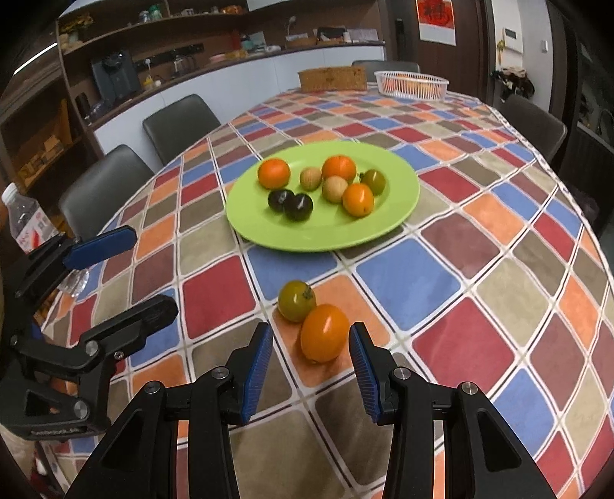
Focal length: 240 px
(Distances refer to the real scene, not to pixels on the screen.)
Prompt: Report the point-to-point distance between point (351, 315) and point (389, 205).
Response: I get 11.6 centimetres.

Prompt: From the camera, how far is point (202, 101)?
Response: That's 89.4 centimetres.

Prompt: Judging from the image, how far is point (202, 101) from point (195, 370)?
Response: It comes to 125.5 centimetres.

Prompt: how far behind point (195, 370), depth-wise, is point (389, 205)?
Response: I'd say 6.2 centimetres.

